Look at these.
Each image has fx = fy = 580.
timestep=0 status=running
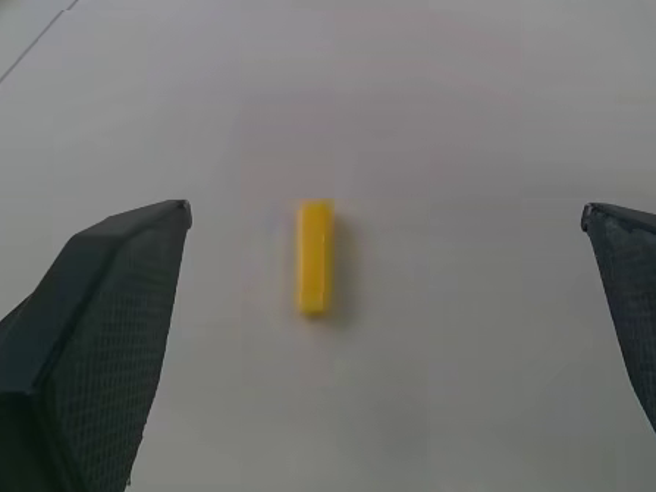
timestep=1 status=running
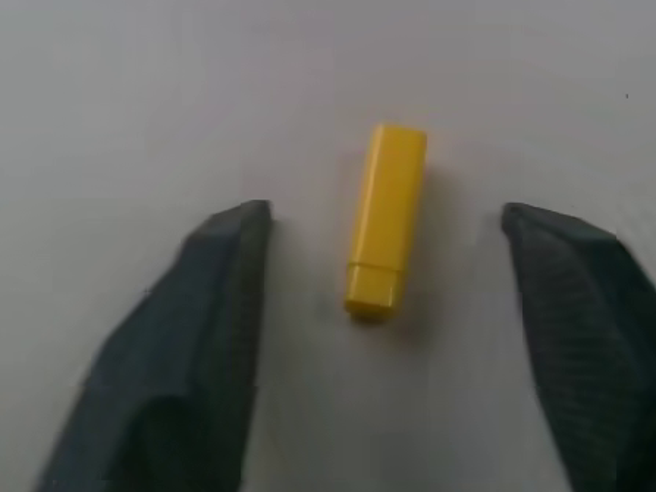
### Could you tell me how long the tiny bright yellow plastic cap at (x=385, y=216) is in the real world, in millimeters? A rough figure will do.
About 34 millimetres

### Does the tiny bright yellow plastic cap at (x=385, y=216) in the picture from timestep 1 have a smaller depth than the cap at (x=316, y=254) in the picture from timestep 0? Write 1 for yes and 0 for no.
1

